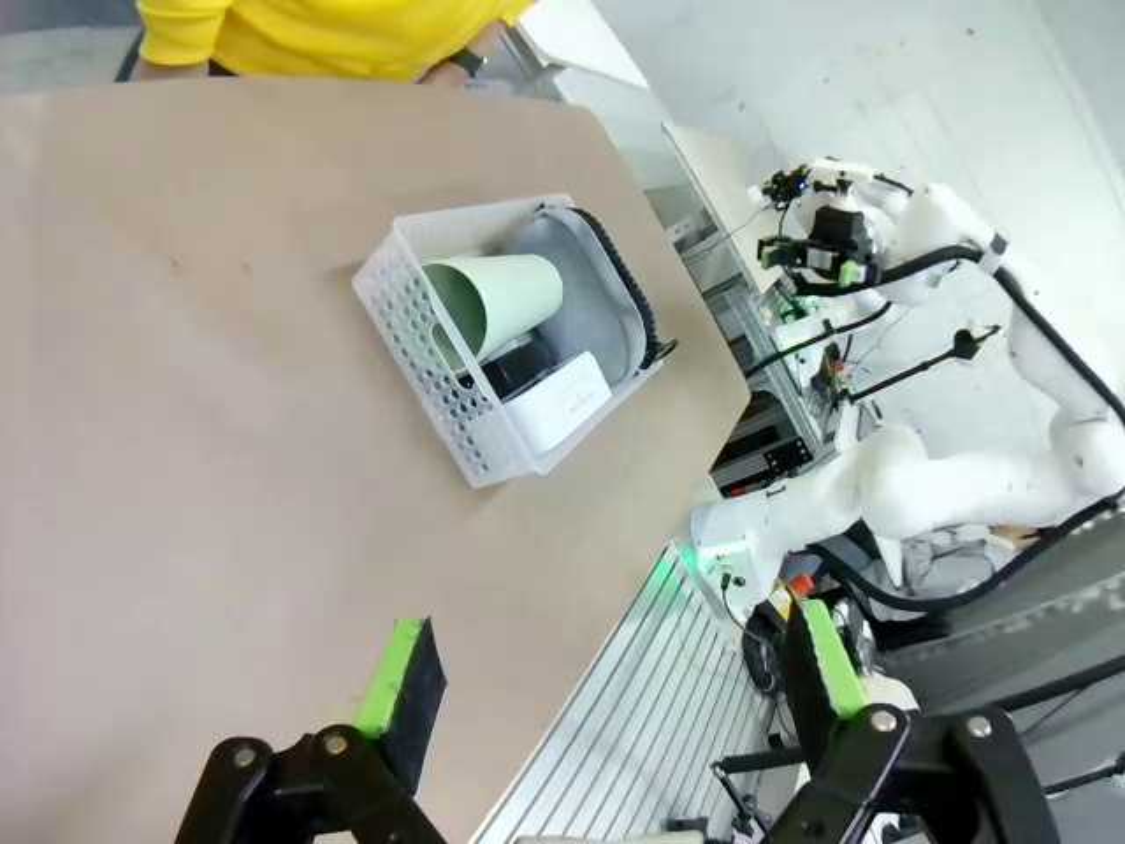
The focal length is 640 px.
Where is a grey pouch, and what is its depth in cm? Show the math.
Position in the image: (603, 317)
Endpoints: (533, 220), (631, 375)
Size in pixels = √((631 − 533)² + (375 − 220)²) = 183 px
Real size ≈ 17.9 cm
Depth = focal length × real size ÷ size in pixels = 640 × 17.9 ÷ 183 = 62.6 cm
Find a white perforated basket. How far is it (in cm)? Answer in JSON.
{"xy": [475, 426], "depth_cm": 46.7}
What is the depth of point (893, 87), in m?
2.047
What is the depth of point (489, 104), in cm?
75.2
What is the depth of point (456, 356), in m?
0.449
